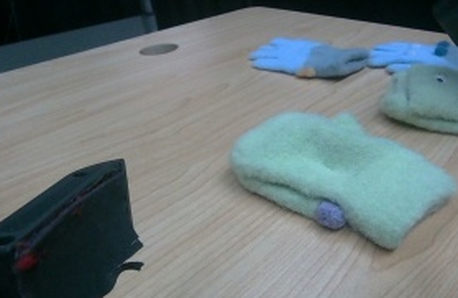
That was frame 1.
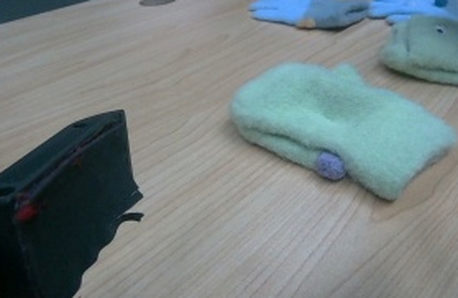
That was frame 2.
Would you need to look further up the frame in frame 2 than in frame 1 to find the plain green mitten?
yes

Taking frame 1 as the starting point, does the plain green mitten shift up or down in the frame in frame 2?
up

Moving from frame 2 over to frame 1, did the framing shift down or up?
up

